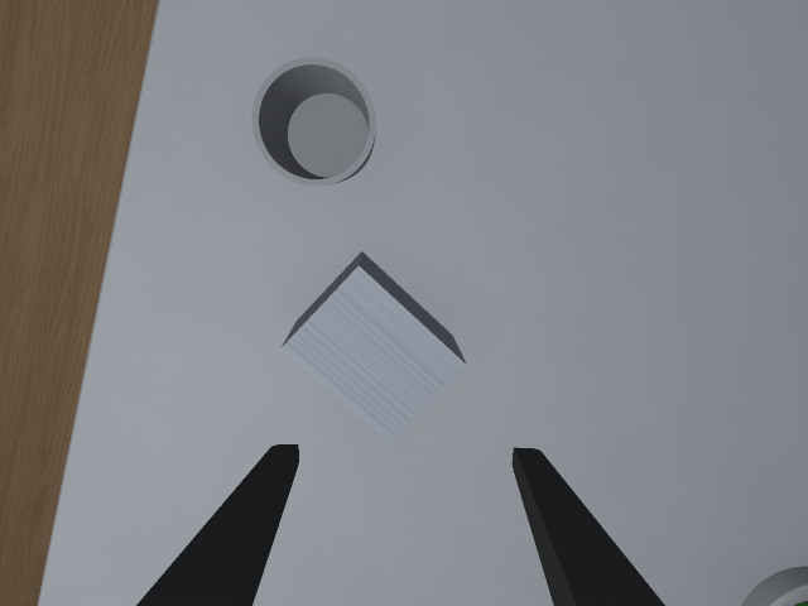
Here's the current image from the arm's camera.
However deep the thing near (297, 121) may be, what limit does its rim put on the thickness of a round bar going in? 1.9 inches
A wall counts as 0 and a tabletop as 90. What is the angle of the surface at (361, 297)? 90°
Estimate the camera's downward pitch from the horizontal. 77°
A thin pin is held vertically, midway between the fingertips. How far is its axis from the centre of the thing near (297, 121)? 3.4 inches
